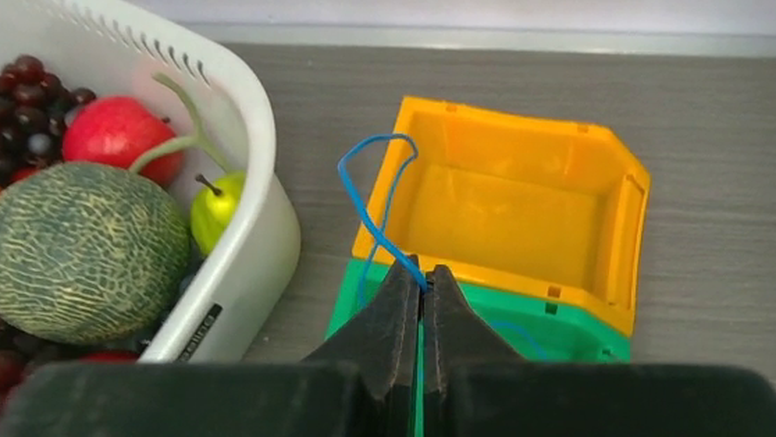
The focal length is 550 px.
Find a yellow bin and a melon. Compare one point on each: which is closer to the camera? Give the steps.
Yellow bin: pixel (530, 205), depth ≈ 41.8 cm
Melon: pixel (88, 244), depth ≈ 30.8 cm
Comparison: 30.8 < 41.8
Closer to the camera: melon
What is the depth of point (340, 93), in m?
0.475
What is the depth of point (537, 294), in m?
0.311
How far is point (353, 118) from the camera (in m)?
0.464
